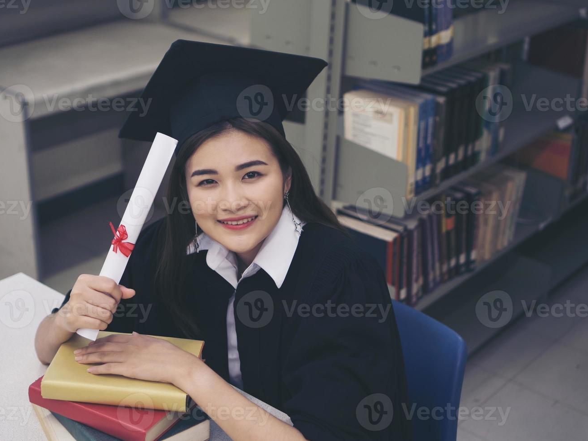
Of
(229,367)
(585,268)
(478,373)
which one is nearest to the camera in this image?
(229,367)

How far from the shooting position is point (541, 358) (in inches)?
118

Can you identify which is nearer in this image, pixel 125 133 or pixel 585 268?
pixel 125 133

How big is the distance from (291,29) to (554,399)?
1.65 meters

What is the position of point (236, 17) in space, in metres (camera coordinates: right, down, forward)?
(-0.29, -1.02, 3.71)

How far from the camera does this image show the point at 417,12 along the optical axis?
2.15 metres

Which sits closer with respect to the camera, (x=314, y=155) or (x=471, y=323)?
(x=314, y=155)

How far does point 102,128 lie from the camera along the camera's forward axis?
3.48 metres

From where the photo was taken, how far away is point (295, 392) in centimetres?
133

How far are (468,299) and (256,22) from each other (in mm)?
1582

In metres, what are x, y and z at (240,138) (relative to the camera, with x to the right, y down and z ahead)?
(-0.10, -0.15, 1.35)

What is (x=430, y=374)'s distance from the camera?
1531 mm

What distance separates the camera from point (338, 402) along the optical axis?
4.09ft

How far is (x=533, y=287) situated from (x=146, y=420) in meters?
2.54

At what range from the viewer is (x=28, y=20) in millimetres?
3218

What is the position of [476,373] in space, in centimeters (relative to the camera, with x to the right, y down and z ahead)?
(71, 59, 288)

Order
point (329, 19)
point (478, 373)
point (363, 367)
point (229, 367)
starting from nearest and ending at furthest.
1. point (363, 367)
2. point (229, 367)
3. point (329, 19)
4. point (478, 373)

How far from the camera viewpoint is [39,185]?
11.9 feet

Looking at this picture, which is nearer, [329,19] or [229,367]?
[229,367]

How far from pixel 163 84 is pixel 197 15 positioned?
97.0 inches

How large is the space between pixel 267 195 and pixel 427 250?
4.48 feet

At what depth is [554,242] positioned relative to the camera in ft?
12.6

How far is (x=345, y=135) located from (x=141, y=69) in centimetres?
101
